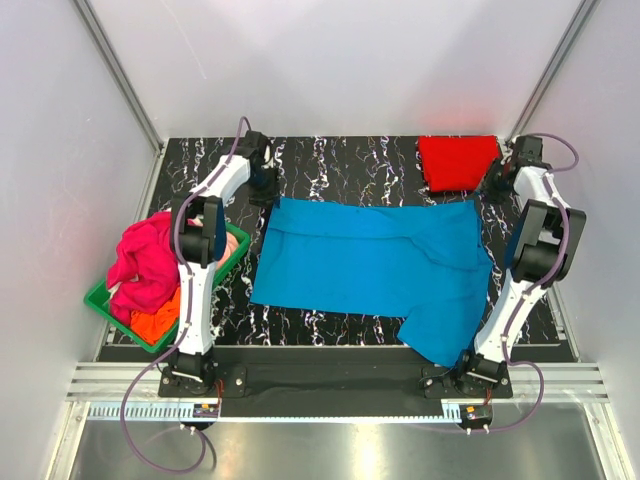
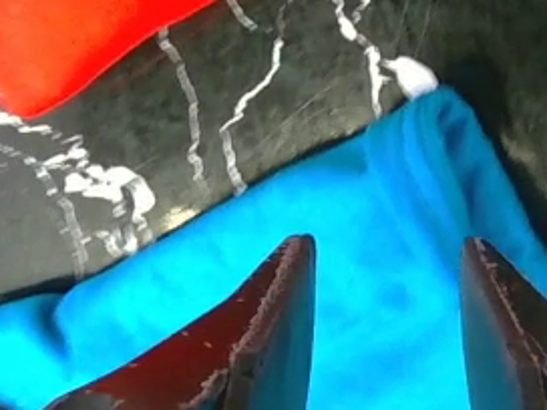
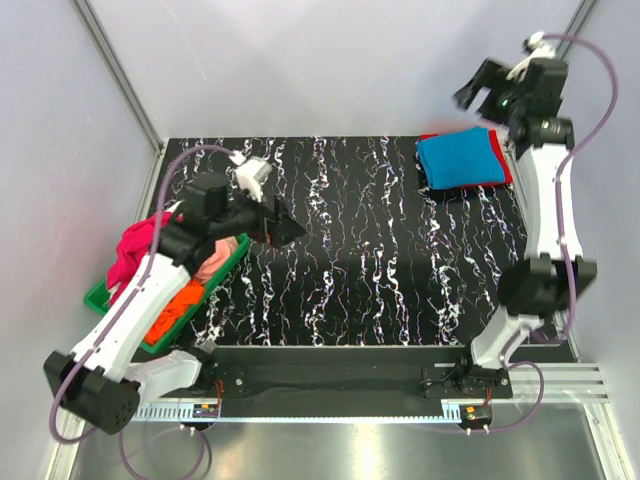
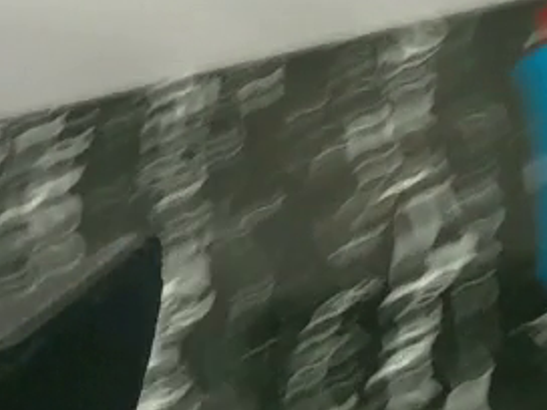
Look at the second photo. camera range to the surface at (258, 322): 103 mm.
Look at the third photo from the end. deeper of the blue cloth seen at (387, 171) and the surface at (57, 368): The surface at (57, 368).
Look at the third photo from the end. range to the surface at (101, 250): 266 mm.
